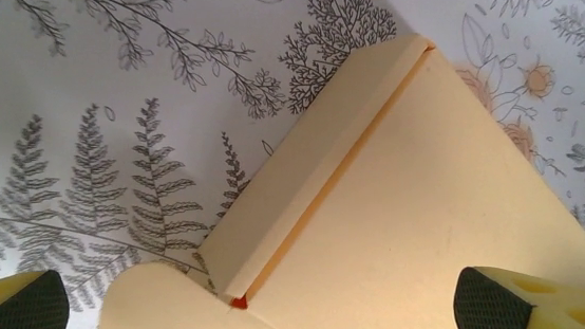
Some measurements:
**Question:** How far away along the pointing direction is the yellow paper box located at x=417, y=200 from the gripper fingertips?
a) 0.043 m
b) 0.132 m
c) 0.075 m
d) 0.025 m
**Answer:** a) 0.043 m

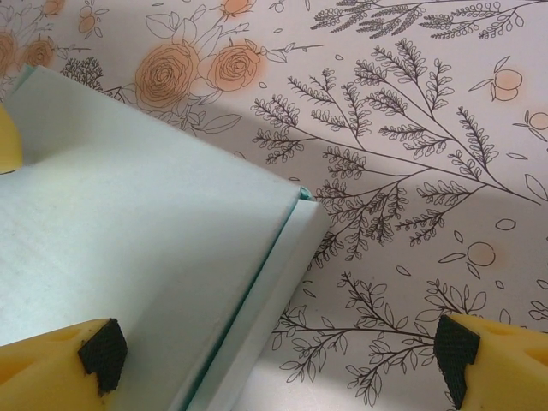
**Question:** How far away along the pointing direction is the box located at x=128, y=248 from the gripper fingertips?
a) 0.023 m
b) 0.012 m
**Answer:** a) 0.023 m

